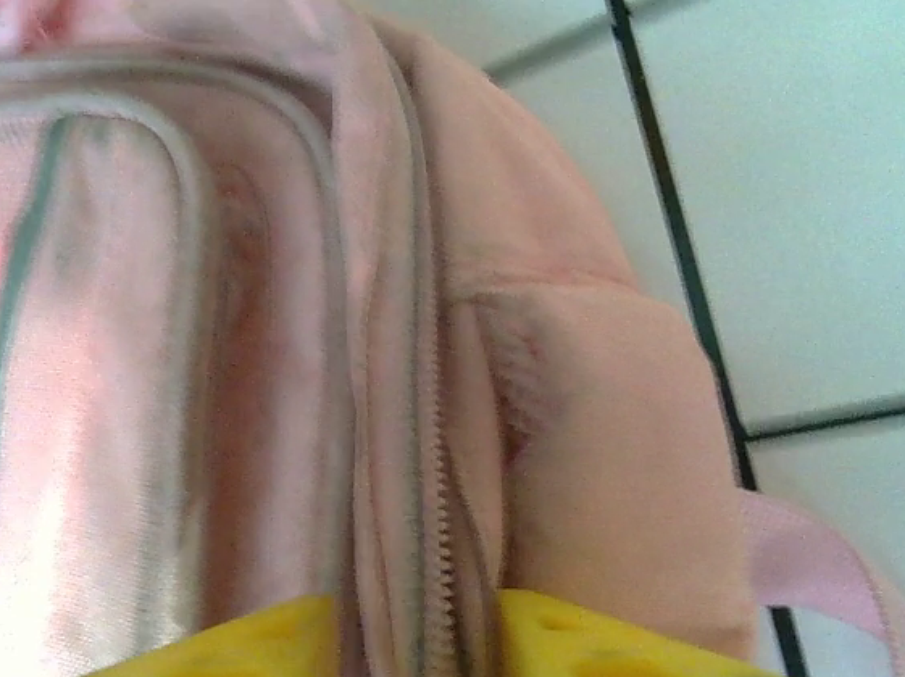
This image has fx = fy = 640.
To place the bag at pixel 263,316 at the pink strap at pixel 805,563, the robot would have to move it horizontally to the right in the image.
The vertical direction in the image that takes the gripper away from the bag at pixel 263,316 is down.
